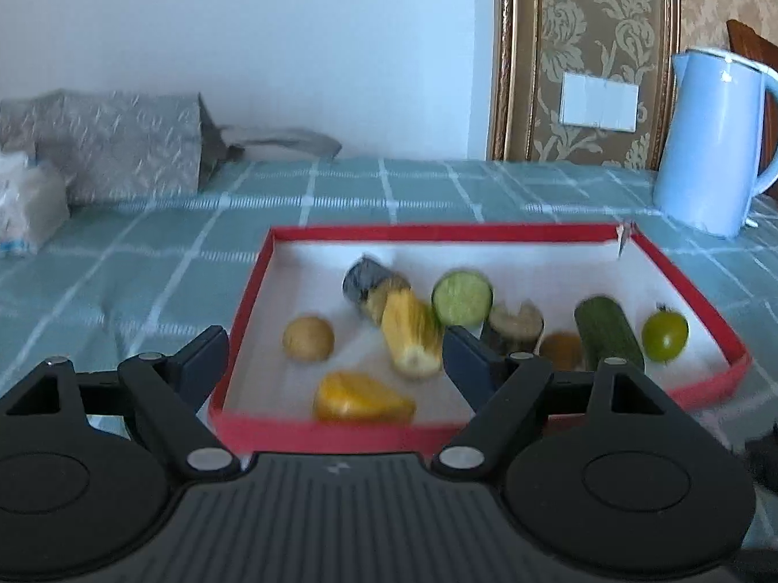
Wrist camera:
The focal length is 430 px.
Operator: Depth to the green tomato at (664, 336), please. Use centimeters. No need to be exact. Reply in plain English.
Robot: The distance from the camera to the green tomato at (664, 336) is 21cm.
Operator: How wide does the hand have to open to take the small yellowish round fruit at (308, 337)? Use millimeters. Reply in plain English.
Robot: To grasp the small yellowish round fruit at (308, 337), the gripper must open about 30mm.
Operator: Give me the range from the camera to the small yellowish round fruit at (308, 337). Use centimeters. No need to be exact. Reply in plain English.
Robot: The range from the camera to the small yellowish round fruit at (308, 337) is 23cm.
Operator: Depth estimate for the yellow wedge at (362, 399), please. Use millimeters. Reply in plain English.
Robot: In this image, the depth of the yellow wedge at (362, 399) is roughly 182mm.
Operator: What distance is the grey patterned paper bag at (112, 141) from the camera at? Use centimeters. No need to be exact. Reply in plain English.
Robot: The camera is separated from the grey patterned paper bag at (112, 141) by 44cm.
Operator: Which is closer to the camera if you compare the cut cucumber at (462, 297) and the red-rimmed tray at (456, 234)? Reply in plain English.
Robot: Between the cut cucumber at (462, 297) and the red-rimmed tray at (456, 234), the lens is nearest to the cut cucumber.
